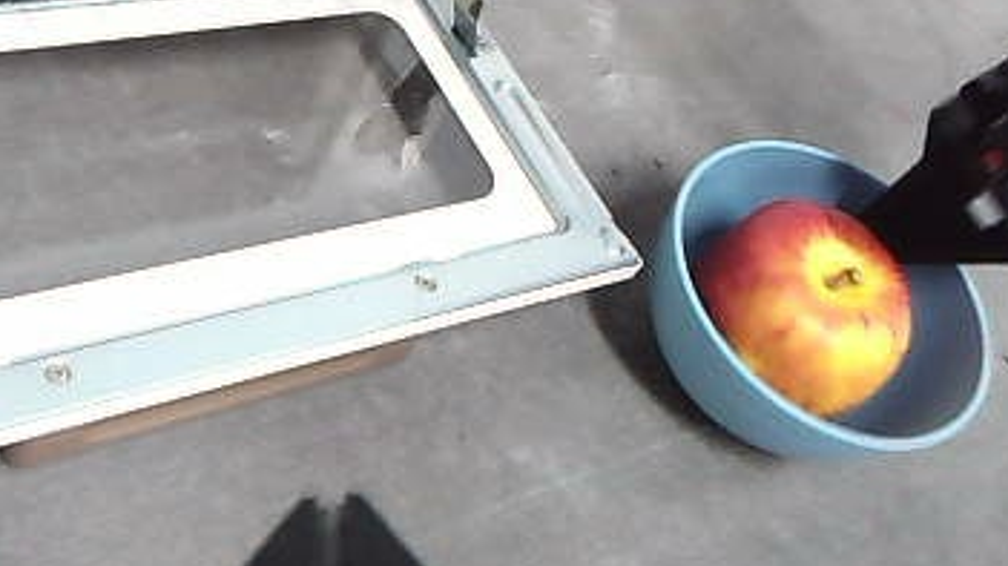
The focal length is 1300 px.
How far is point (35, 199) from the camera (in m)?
0.43
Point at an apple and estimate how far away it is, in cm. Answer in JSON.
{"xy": [808, 294], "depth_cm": 43.9}
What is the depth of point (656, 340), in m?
0.49
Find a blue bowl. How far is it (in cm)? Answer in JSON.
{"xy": [934, 395], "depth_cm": 45.8}
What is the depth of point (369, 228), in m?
0.42
